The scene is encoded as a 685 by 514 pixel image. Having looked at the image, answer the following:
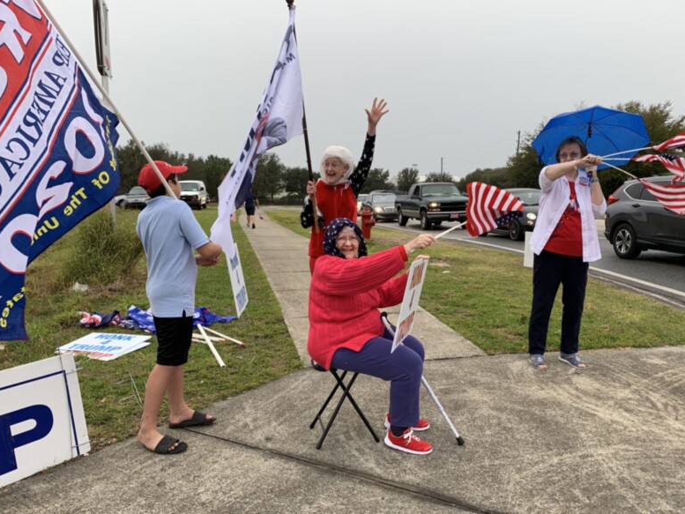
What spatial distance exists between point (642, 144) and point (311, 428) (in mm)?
3831

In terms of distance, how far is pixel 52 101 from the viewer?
2.63m

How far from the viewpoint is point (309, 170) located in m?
3.55

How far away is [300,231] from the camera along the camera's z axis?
18.6 m

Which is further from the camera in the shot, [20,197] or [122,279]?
[122,279]

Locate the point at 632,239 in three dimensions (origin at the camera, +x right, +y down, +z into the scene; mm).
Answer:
(6073, -369, 10404)

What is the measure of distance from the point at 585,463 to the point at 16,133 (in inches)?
135

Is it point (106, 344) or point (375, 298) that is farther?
point (106, 344)

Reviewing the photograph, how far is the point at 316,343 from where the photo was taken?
2.94 metres

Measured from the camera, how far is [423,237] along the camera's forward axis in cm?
275

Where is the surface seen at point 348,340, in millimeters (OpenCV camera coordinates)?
(37, 477, 2891)

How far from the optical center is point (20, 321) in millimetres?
2463

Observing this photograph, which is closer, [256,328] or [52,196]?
[52,196]

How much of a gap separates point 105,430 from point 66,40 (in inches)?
90.6

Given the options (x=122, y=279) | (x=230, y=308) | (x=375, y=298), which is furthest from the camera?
(x=122, y=279)

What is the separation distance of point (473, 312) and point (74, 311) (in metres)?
4.72

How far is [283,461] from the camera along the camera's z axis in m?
2.89

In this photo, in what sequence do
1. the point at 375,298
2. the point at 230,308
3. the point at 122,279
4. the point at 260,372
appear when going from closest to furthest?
the point at 375,298, the point at 260,372, the point at 230,308, the point at 122,279

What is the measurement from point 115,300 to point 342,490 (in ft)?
17.0

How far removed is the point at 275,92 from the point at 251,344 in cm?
251

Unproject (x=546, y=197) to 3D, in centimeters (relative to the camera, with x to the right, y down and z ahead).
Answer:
(172, -50, 421)

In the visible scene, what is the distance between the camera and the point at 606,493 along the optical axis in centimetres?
252

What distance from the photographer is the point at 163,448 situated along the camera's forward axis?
2.97 meters
